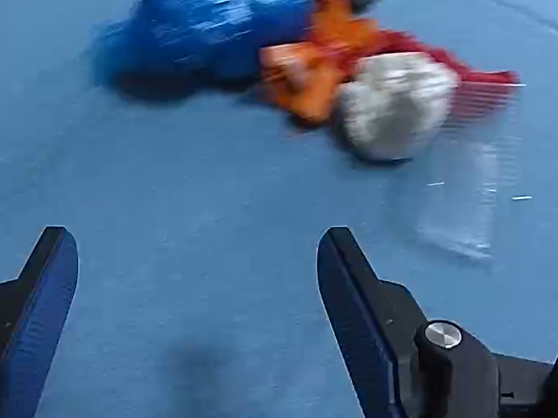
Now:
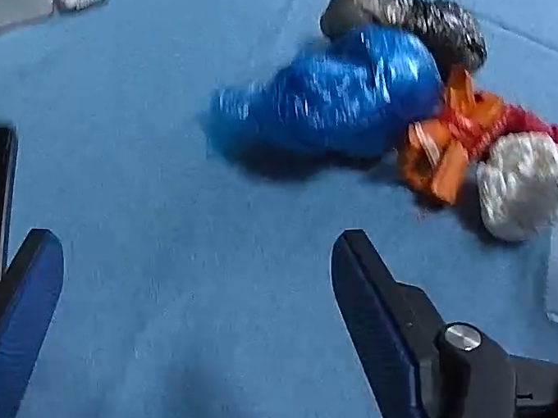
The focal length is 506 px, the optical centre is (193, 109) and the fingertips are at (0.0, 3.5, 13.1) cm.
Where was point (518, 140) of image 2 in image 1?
[389, 59]
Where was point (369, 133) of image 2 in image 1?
[234, 54]
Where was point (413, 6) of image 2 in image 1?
out of view
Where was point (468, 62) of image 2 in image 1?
out of view
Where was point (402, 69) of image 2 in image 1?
out of view
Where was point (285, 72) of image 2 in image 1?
out of view
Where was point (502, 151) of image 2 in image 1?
[371, 69]
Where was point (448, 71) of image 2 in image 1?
out of view
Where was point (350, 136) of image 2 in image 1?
[215, 58]
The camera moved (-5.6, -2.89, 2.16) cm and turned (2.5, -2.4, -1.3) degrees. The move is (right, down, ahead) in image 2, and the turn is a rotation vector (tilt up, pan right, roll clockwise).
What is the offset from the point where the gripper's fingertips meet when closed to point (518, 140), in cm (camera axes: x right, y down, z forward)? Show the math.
Match in image 1: (389, 59)
Lens distortion: too large to triangulate
Depth by eye ≈ 21.1 cm
Right of the camera ≈ 15.9 cm
Down from the camera ≈ 1.5 cm
Offset = (right, down, depth) − fingertips = (15.9, 1.5, 21.1) − (0.0, 3.5, 13.1) = (15.9, -2.0, 8.0) cm
Between the fingers? no
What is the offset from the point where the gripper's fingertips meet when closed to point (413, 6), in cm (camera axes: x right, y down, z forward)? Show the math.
Match in image 1: out of view, so can't triangulate
Depth by eye ≈ 30.1 cm
Right of the camera ≈ 14.3 cm
Down from the camera ≈ -6.6 cm
Offset = (right, down, depth) − fingertips = (14.3, -6.6, 30.1) − (0.0, 3.5, 13.1) = (14.3, -10.1, 17.0) cm
Between the fingers? no
